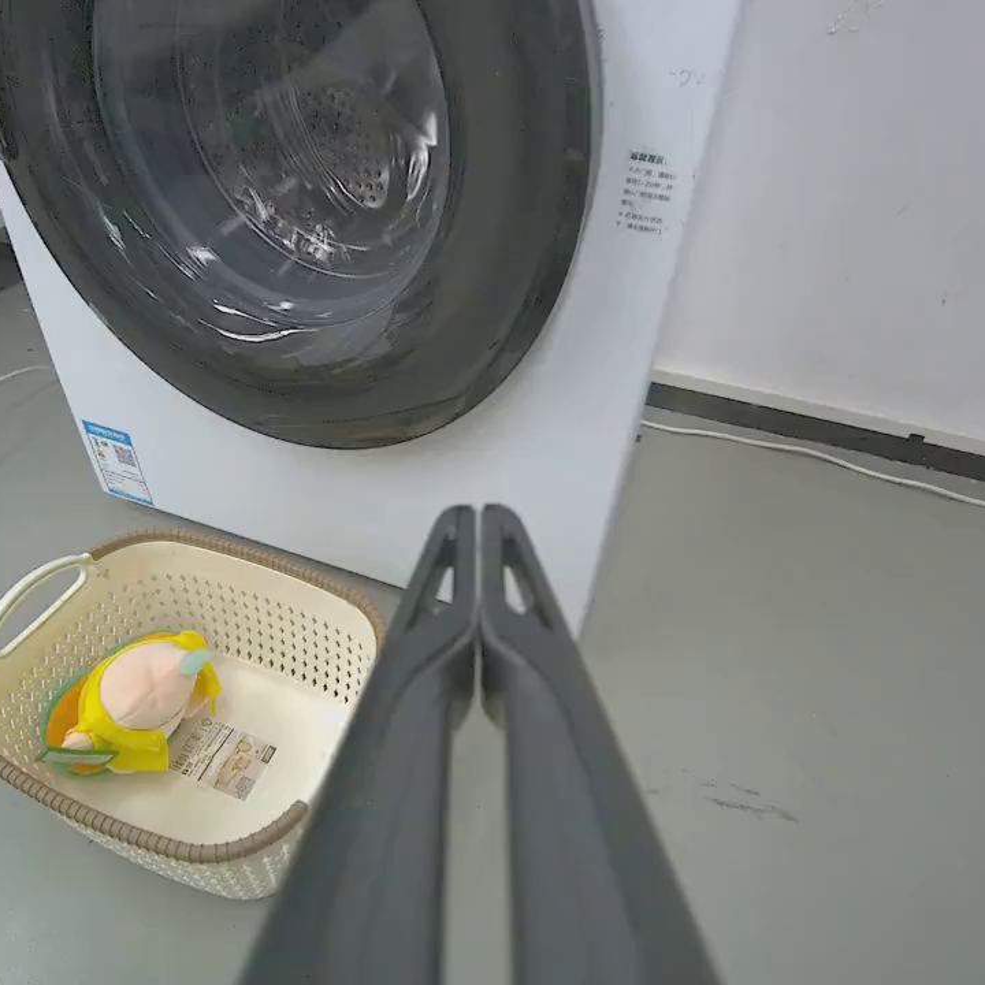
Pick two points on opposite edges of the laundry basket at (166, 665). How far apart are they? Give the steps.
True size: about 26.2 cm
Edge pixels: (93, 839), (221, 537)
Size in the image = sqrt((221 - 93)^2 + (839 - 537)^2) = 328 px
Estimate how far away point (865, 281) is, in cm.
89.8
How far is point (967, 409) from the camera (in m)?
0.947
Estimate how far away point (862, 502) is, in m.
0.953
